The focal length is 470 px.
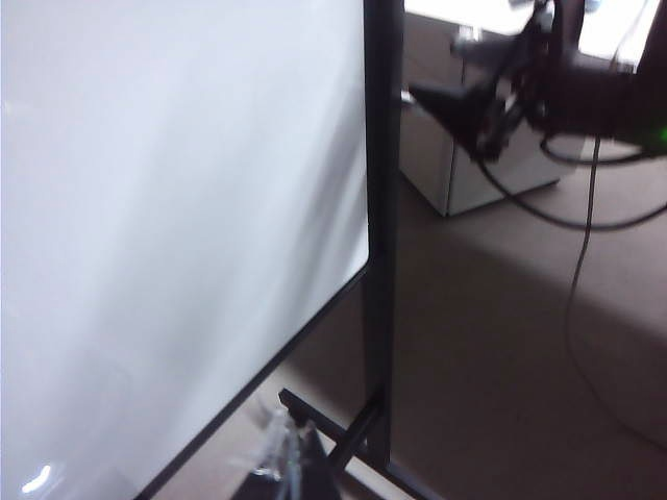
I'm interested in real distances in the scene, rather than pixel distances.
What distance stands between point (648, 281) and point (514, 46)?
49.75 inches

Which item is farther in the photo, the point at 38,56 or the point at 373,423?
the point at 373,423

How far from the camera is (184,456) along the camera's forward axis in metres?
0.397

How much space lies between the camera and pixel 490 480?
100.9cm

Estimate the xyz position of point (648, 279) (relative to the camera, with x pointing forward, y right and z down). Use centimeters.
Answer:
(137.9, 88.8, 8.3)

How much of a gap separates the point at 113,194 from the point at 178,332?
12.2cm

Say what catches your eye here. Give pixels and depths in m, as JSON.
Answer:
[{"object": "whiteboard", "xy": [156, 207], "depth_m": 0.282}]

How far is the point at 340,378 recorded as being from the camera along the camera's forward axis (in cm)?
121.0

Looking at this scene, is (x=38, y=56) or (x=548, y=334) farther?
(x=548, y=334)

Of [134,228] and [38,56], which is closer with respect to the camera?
[38,56]

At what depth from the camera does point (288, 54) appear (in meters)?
0.322

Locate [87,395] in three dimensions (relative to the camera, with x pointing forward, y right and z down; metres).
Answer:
(0.291, -0.156, 0.088)

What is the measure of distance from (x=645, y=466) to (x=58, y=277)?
1.184m

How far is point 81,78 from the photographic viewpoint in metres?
0.220

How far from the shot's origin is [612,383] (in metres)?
1.149

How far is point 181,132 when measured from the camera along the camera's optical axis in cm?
27.6

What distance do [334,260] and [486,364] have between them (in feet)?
2.829

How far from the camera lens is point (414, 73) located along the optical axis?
1.376m
